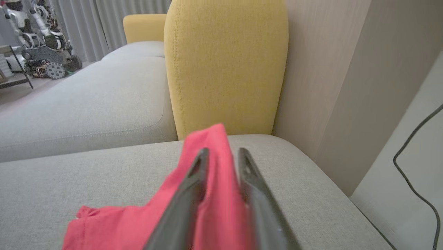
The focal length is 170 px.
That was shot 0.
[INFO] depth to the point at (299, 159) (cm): 35.1
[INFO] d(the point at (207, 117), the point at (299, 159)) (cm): 25.2
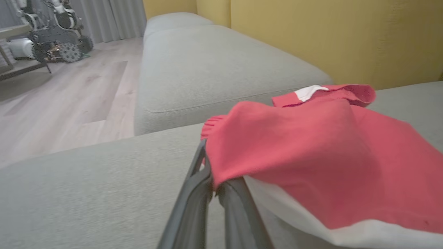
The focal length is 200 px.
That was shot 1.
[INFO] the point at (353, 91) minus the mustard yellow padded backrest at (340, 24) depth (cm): -27.6
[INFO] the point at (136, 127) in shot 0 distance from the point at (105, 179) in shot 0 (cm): 26.1
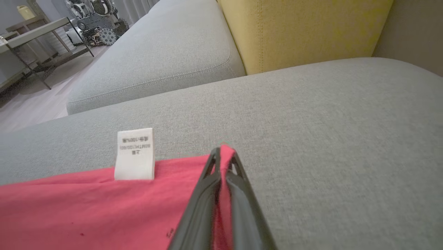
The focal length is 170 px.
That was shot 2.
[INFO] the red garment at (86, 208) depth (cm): 14.6
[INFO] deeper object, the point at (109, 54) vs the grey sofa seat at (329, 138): point at (109, 54)
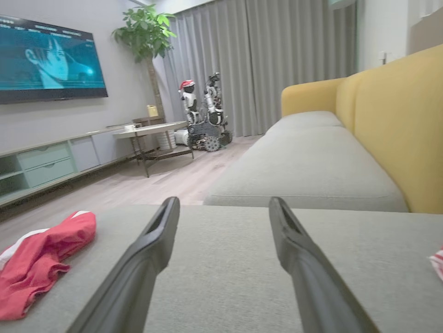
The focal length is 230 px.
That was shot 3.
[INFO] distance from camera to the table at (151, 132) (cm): 226.6
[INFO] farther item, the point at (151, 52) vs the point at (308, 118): point at (151, 52)
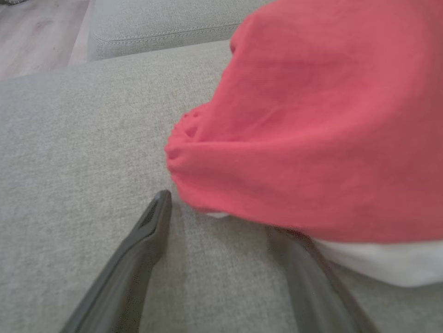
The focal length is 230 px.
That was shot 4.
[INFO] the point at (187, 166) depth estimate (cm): 7.9
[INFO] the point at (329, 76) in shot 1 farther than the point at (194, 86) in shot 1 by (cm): 10.8
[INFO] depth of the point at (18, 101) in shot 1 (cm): 134.6
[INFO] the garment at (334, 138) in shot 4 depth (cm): 6.9
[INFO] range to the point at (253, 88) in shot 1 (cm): 51.2
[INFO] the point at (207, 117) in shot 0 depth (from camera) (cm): 47.0
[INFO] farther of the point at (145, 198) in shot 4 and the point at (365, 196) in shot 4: point at (145, 198) in shot 4
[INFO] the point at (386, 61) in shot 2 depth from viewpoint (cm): 29.4
